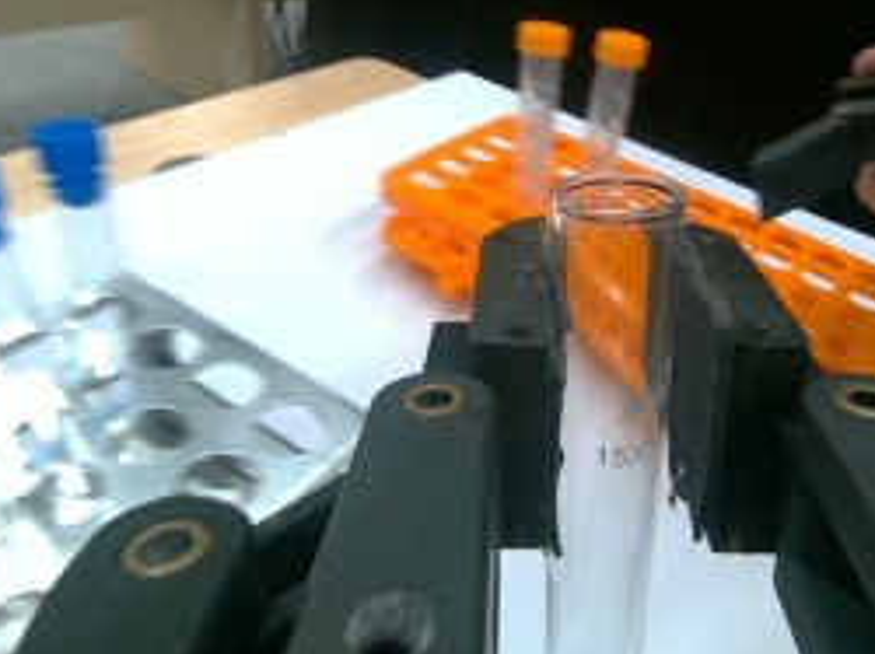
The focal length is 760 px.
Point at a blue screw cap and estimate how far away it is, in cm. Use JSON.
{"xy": [68, 138], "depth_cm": 19.1}
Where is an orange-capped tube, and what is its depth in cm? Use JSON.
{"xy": [621, 50], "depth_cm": 33.2}
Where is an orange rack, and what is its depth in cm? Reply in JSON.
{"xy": [449, 187], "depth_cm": 36.8}
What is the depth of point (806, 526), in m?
0.077
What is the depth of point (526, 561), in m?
0.260
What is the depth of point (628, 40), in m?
0.336
